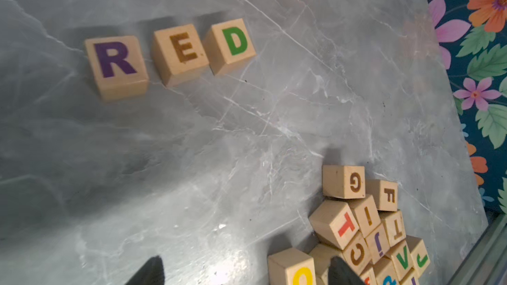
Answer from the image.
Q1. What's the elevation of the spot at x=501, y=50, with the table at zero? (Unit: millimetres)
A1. 50 mm

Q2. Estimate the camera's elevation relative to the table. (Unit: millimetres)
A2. 187 mm

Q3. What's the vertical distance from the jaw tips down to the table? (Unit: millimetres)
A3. 97 mm

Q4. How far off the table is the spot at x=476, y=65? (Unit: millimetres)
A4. 15 mm

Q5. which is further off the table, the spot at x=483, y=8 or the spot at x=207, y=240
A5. the spot at x=483, y=8

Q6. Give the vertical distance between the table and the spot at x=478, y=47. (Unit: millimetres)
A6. 25 mm

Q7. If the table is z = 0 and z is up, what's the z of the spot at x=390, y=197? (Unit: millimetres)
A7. 29 mm

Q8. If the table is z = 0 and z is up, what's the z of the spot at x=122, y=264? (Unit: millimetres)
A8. 0 mm

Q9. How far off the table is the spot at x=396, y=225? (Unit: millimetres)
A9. 29 mm

